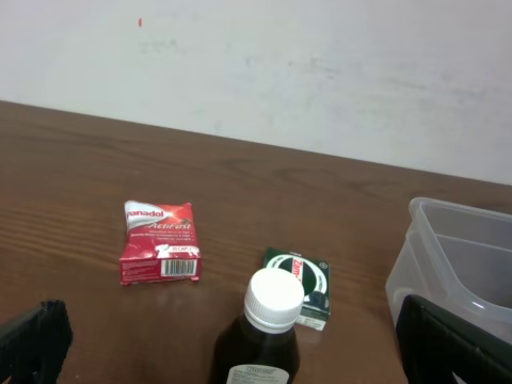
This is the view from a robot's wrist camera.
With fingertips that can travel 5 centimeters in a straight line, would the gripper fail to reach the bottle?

yes

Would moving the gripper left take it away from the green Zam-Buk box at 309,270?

yes

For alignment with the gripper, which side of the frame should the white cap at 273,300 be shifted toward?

left

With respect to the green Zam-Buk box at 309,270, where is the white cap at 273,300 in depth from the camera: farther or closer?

closer

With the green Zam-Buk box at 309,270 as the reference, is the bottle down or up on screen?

down

